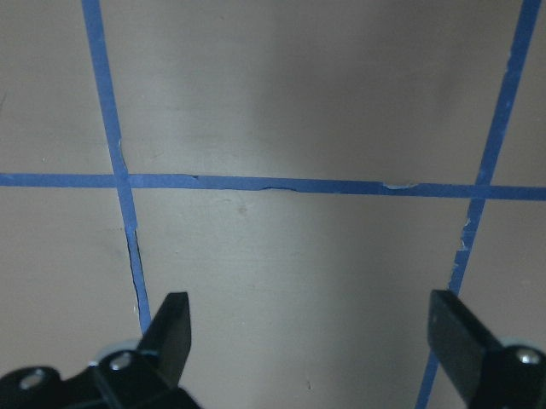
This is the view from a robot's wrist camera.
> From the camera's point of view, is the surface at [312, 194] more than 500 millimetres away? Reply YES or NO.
NO.
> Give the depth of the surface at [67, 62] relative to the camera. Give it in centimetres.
It's roughly 23.8 centimetres from the lens.
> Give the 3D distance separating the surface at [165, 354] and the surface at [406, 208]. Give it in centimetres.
That's roughly 19.9 centimetres.
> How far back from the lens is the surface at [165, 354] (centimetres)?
Somewhere near 11.5 centimetres.
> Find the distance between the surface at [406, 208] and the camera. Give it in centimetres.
Close to 27.0 centimetres.
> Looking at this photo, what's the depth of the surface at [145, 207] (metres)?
Depth: 0.280 metres.
